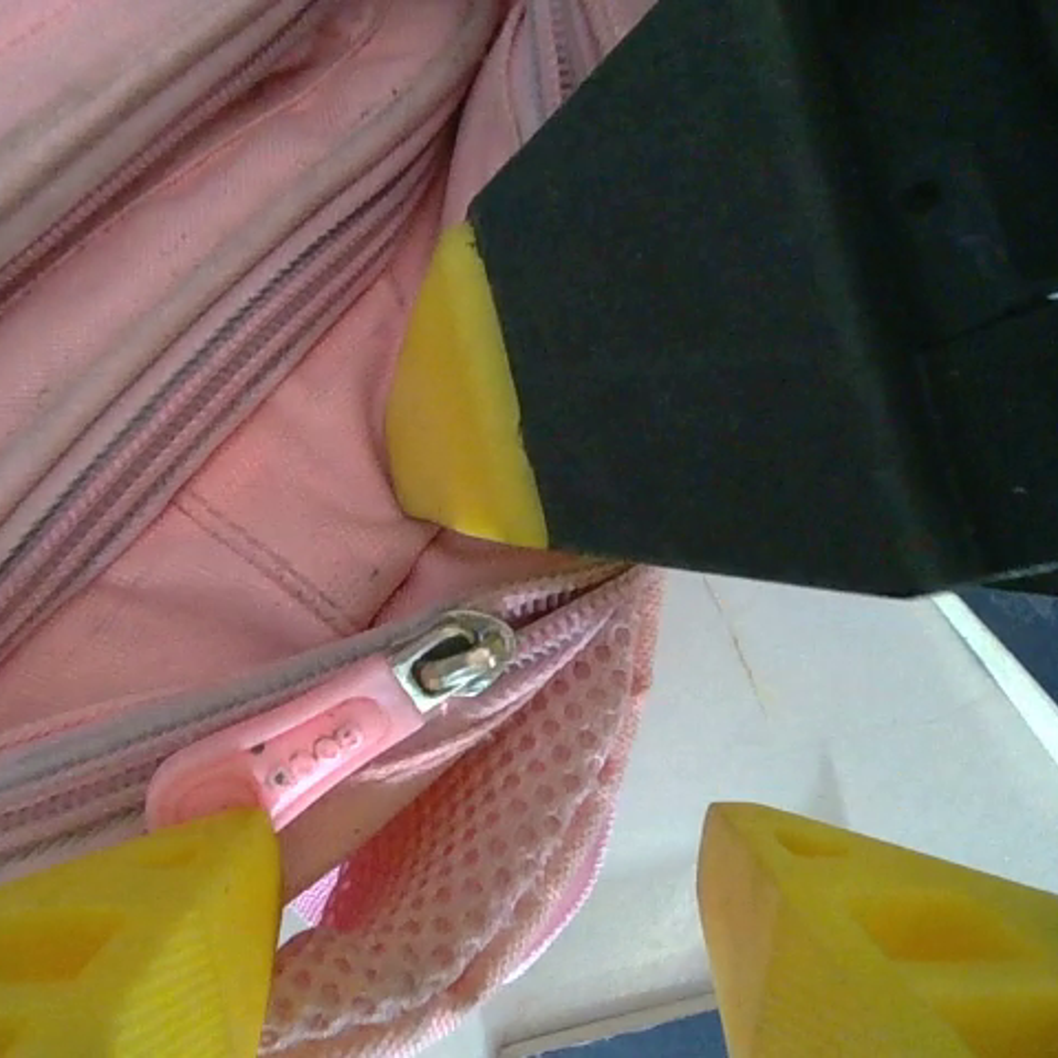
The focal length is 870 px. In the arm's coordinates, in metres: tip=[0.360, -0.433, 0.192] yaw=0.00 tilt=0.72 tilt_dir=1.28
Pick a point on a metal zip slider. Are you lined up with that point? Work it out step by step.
Metal zip slider: at (457, 657)
Where the gripper would land if lowered vertically: (489, 850)
Error right in the picture ≈ -0.004 m
Error up in the picture ≈ 0.020 m
Picture right, in the arm's axes = (cos(yaw), sin(yaw)) = (cos(0.00), sin(0.00)) = (1.000, 0.000)
Picture up, in the arm's axes = (-sin(yaw), cos(yaw)) = (0.000, 1.000)
Move = error right × picture right + error up × picture up = -0.004 × (1.000, 0.000) + 0.020 × (0.000, 1.000) = (-0.004, 0.020) m
New position = tip + move = (0.360, -0.433) + (-0.004, 0.020) = (0.356, -0.413) m
Distance to move = √((-0.004)² + 0.020²) = 0.02040 m
Lined up (within 0.02 m)? 0.02040 ≥ 0.02, so no
